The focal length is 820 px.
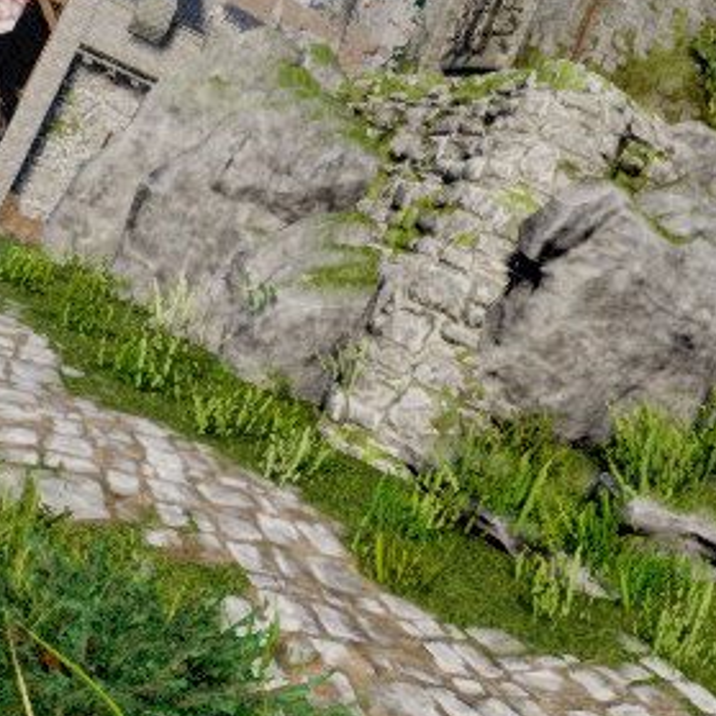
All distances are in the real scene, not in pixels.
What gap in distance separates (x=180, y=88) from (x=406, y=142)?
6.36 metres

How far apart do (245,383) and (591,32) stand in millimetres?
6175

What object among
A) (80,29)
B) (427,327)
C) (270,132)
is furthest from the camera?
(80,29)

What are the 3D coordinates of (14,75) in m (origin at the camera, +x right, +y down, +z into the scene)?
(-15.68, -13.33, 39.15)

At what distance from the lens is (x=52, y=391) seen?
289 inches

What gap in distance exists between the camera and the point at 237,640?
3432mm

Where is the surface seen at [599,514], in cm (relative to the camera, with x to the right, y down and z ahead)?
(216, 134, 734)

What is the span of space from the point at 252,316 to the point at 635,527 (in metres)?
5.05

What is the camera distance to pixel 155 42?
34616 millimetres

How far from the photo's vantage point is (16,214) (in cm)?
3543

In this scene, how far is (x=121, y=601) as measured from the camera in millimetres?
3645

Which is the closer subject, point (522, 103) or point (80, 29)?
point (522, 103)

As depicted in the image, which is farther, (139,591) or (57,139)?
(57,139)

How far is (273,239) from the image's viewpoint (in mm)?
11344

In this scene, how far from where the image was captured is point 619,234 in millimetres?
7806

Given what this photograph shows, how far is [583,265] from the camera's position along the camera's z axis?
7.96 meters

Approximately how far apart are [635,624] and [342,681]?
7.72 feet

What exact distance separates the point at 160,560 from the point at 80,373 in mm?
3712

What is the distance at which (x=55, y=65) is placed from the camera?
33.9 m

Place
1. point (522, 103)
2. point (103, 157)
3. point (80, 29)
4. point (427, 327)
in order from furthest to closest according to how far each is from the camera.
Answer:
1. point (80, 29)
2. point (103, 157)
3. point (522, 103)
4. point (427, 327)

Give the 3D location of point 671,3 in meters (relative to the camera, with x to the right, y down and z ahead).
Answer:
(4.20, -4.76, 9.96)

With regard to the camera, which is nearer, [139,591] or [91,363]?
[139,591]

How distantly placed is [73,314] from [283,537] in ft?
17.7
